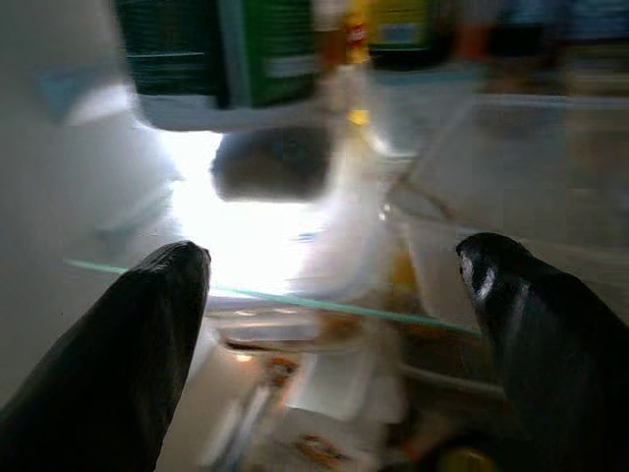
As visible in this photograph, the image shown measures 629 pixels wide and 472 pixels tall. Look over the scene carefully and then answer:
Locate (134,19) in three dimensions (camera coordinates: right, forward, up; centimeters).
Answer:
(-6.4, 14.1, 7.5)

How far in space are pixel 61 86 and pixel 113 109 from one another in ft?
0.089

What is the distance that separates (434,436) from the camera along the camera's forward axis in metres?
0.270

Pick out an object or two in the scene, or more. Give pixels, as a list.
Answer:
- glass shelf (294, 301)

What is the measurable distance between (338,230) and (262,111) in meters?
0.107

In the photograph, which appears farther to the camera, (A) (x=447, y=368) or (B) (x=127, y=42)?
(A) (x=447, y=368)

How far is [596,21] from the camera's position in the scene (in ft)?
0.901

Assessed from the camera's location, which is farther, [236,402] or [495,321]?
[236,402]

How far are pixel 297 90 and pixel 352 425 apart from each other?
18.5 cm

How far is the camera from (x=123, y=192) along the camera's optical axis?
22.0 cm

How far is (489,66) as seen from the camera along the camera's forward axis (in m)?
0.256

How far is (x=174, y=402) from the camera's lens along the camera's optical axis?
78mm

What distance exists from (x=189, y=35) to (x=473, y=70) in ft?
0.610

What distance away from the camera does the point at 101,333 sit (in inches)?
2.36

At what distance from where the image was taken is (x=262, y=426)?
0.933 ft

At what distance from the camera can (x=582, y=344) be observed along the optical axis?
61 millimetres

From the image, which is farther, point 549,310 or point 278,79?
point 278,79

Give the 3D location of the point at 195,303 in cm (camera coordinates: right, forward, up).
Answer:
(-2.6, 8.8, -1.7)
